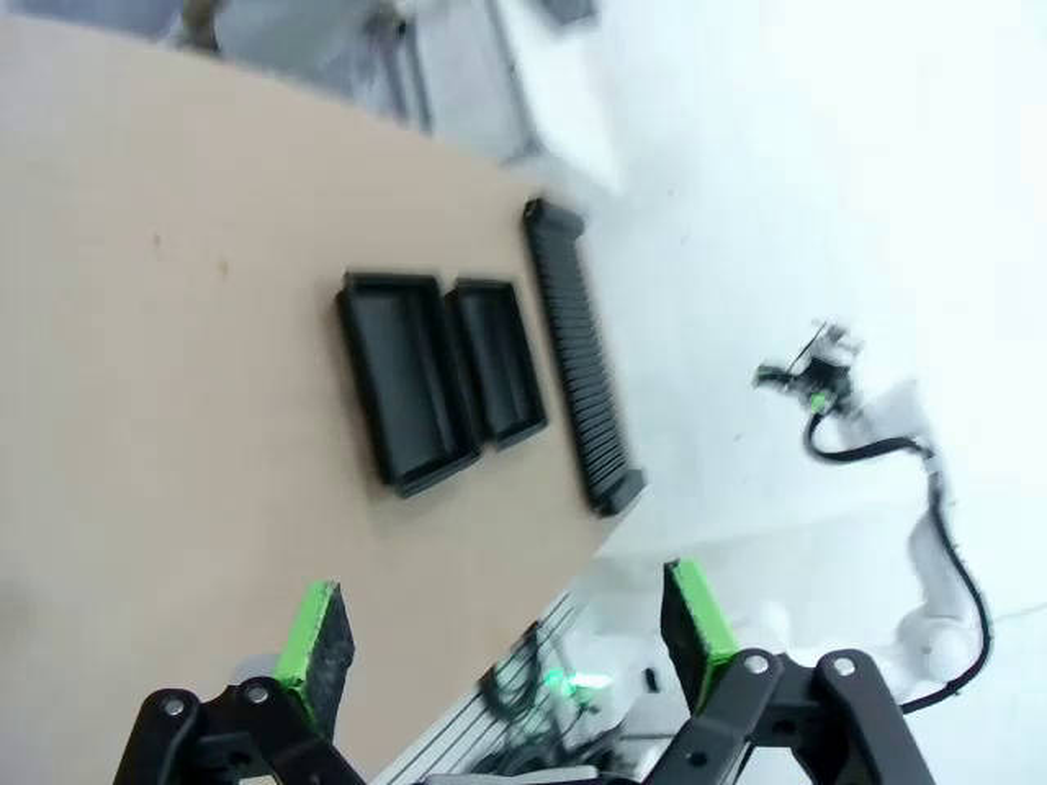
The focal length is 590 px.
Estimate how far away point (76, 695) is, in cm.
22.0
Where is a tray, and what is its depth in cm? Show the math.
Location: (395, 319)
Opposite edges: (382, 273), (435, 482)
Span in the image = √((435 − 382)² + (482 − 273)²) = 216 px
Actual span ≈ 19.0 cm
Depth = focal length × actual span ÷ span in the image = 590 × 19.0 ÷ 216 = 51.9 cm
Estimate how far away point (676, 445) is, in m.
2.002
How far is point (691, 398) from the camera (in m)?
1.971
